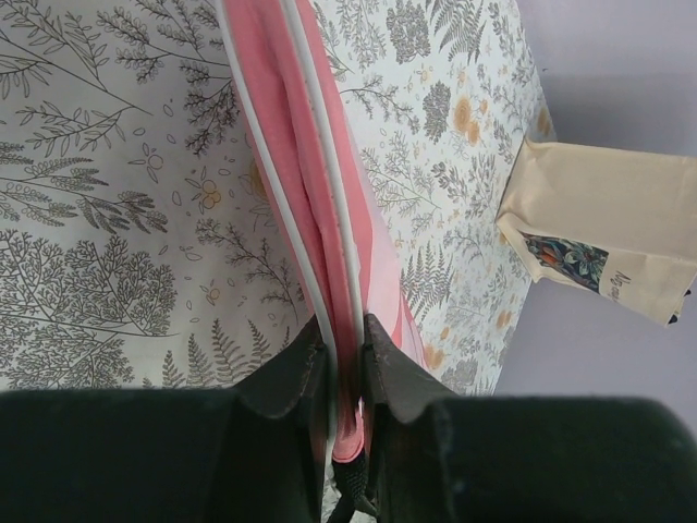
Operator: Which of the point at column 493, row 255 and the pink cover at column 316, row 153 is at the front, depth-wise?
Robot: The pink cover at column 316, row 153, it seems.
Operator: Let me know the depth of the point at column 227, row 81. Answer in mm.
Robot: I'd say 258mm.
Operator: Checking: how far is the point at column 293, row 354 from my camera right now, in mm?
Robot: Depth: 101mm.
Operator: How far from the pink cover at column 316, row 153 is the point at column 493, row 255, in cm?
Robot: The distance is about 61.9cm.
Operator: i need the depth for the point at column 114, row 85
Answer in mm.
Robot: It's about 212mm away.
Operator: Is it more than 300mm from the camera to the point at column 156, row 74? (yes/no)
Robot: no
